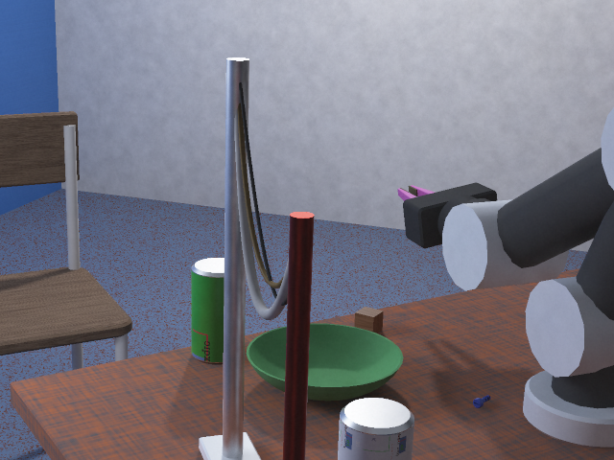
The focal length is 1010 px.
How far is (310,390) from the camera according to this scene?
1.131 meters

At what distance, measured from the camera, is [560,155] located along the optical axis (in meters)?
4.244

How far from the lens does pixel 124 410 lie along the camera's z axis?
3.746 ft

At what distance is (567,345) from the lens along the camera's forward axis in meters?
1.081

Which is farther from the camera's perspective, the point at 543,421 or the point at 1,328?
the point at 1,328

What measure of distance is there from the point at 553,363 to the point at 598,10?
10.622ft

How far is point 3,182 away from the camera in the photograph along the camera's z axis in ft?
7.783

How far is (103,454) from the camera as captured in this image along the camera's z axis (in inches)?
41.20

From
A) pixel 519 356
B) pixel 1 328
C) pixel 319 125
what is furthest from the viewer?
pixel 319 125

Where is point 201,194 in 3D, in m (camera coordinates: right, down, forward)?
(-0.498, -0.171, 4.801)

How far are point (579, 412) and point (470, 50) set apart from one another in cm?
330.7

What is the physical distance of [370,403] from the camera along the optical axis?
0.908 m

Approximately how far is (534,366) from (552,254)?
192 millimetres

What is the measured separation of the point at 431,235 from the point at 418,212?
0.038 metres

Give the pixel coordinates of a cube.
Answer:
(369, 319)

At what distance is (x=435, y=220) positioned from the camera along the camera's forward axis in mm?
1355

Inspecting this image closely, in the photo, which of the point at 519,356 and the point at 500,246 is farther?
the point at 519,356

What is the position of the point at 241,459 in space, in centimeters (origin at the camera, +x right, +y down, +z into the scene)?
(-6.6, 23.1, 101.7)
